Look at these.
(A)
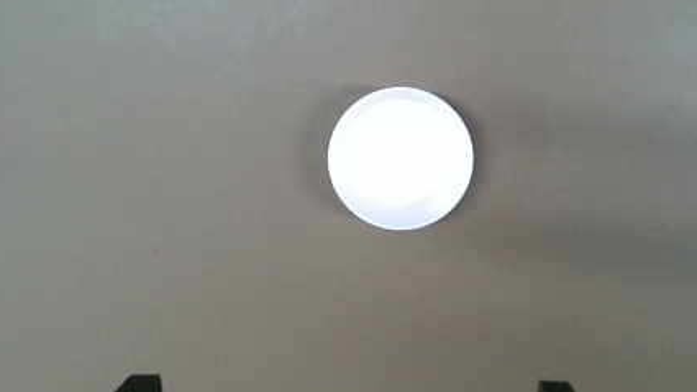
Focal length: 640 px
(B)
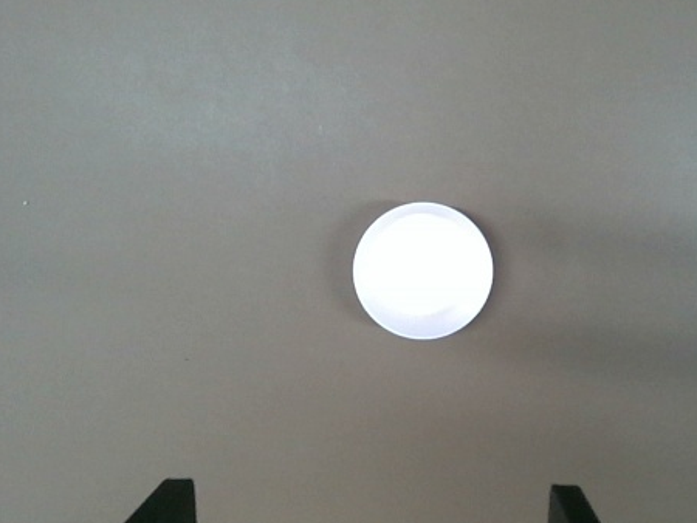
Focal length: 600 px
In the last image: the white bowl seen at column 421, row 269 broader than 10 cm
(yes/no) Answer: Yes.
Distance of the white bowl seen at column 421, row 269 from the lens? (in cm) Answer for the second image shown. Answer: About 55.3 cm.
